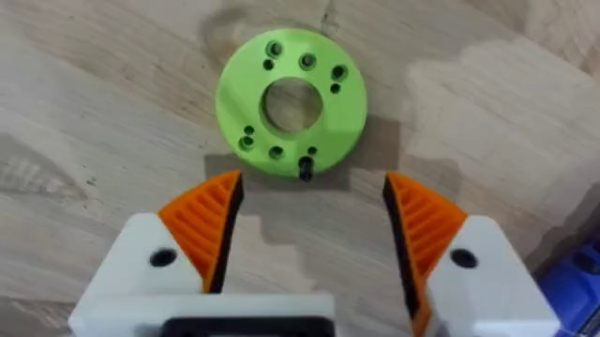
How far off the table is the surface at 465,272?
14.9 centimeters.

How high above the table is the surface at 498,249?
14.1 centimeters.

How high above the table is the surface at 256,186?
0.0 centimeters.

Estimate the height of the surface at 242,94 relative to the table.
1.9 centimeters.

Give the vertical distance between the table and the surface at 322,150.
1.8 centimeters.

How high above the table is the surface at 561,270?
1.9 centimeters.

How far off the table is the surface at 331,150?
1.8 centimeters.

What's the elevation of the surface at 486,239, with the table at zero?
13.7 centimeters.

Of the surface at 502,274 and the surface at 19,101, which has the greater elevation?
The surface at 502,274.

